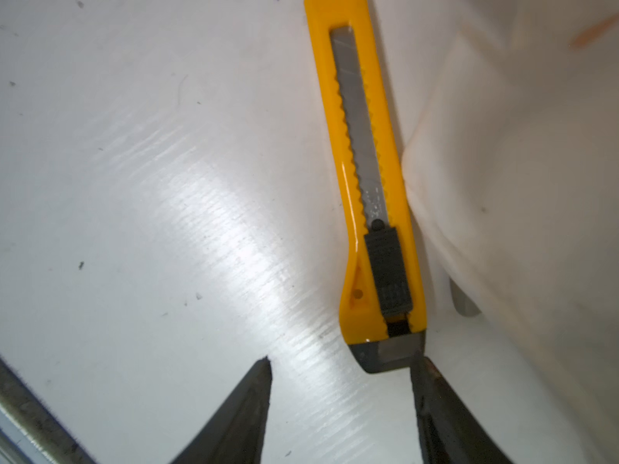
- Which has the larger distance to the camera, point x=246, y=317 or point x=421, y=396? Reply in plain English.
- In terms of distance to the camera, between point x=246, y=317 and point x=421, y=396 the larger belongs to point x=246, y=317.
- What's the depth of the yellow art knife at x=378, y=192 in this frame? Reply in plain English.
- From the lens, the yellow art knife at x=378, y=192 is about 0.108 m away.
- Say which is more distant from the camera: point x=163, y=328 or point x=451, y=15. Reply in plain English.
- Between point x=163, y=328 and point x=451, y=15, the one lying at greater depth is point x=163, y=328.
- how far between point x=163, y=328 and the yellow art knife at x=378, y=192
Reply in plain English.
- From point x=163, y=328 to the yellow art knife at x=378, y=192 it is 0.117 m.
